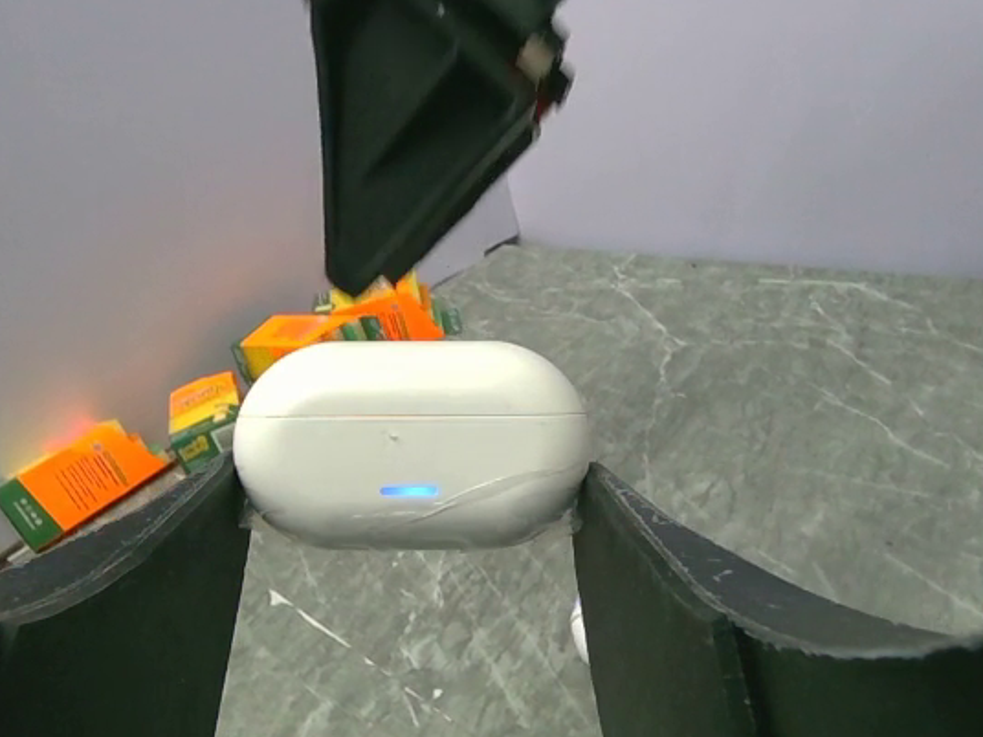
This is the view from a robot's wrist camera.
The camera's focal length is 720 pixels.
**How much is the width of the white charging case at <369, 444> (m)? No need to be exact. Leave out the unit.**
0.04

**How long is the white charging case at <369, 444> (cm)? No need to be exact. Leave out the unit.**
6

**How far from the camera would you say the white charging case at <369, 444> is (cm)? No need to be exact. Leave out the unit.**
13

